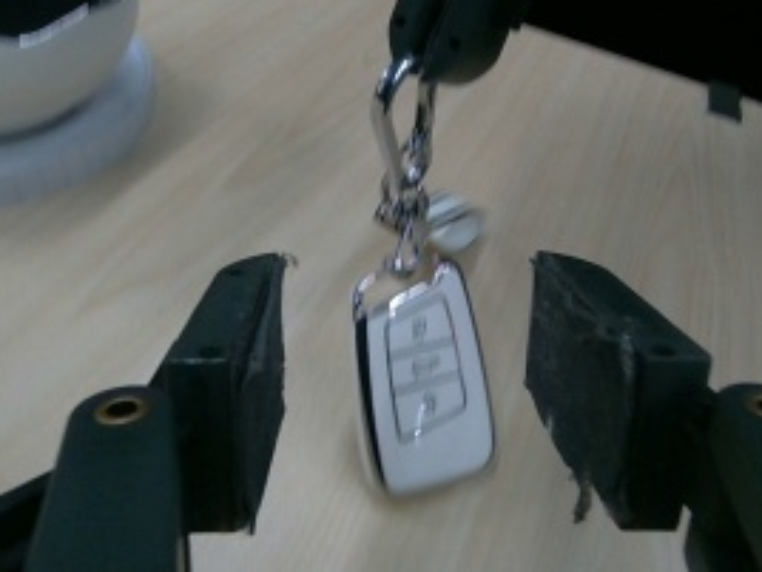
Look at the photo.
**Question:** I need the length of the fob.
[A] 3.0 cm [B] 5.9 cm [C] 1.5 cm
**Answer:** B

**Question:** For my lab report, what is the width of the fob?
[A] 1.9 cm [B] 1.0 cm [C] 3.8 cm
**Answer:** C

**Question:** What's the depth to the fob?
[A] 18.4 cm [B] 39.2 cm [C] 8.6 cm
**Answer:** A

